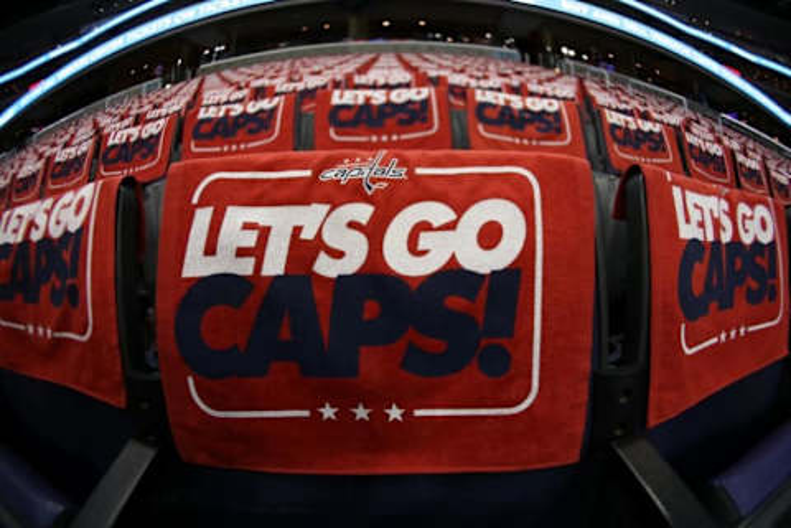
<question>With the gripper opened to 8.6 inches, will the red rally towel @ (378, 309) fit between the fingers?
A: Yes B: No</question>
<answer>B</answer>
